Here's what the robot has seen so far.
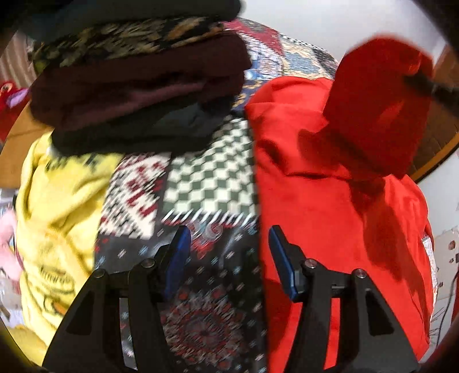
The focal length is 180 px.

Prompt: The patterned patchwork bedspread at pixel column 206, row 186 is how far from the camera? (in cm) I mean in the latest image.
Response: 21.0

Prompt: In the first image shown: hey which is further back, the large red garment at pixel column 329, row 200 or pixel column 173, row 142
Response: pixel column 173, row 142

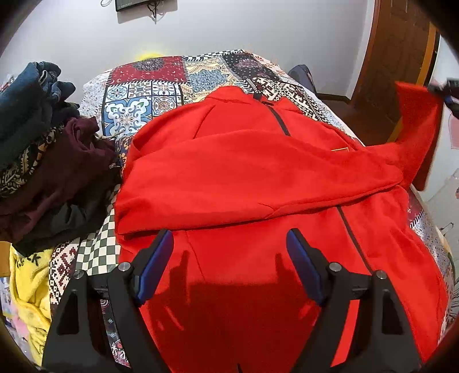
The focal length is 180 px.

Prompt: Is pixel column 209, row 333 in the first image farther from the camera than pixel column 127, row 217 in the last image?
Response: No.

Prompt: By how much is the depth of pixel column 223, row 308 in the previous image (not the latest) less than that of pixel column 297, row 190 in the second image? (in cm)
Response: 4.7

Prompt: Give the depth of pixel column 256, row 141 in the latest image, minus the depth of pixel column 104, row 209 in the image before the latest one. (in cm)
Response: 6.9

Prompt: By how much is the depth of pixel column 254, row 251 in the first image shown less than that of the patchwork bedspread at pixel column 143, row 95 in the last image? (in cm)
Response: 18.6

